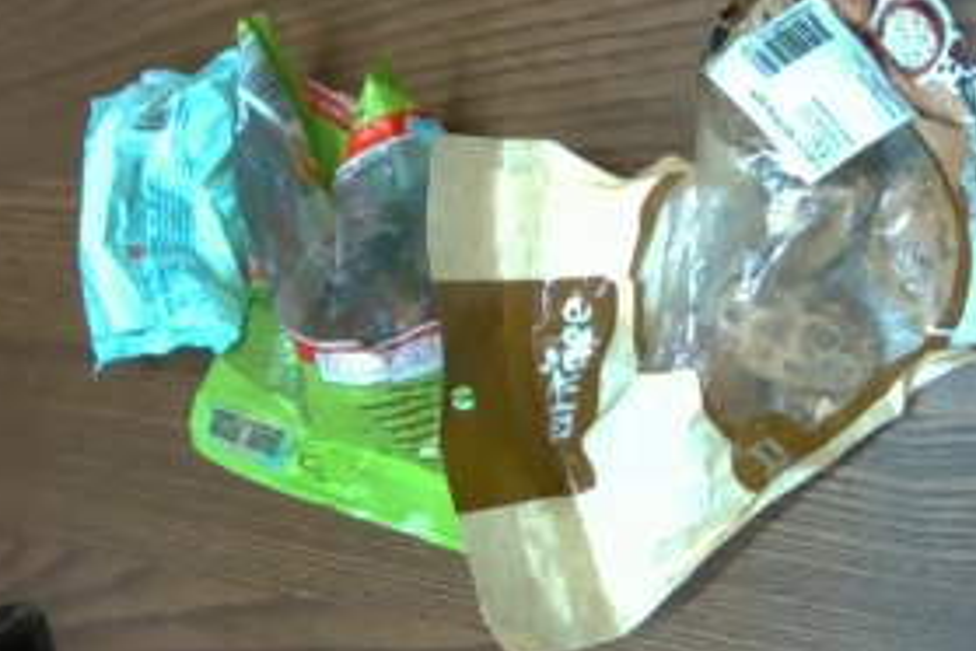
<question>Quick check: the white printed label near (799, 75) wider than 10 cm? Yes or no?</question>
<answer>No.</answer>
<question>At what distance from the camera does the white printed label near (799, 75) appear, in cm?</question>
<answer>31.4</answer>
<question>The white printed label near (799, 75) from the candy bag near (704, 313), distance, in cm?</question>
<answer>7.3</answer>
<question>Camera-to-green snack bag near (316, 411) range, in cm?</question>
<answer>39.2</answer>
<question>What's the z-distance of the candy bag near (704, 313) from the camera, in cm?</question>
<answer>32.9</answer>
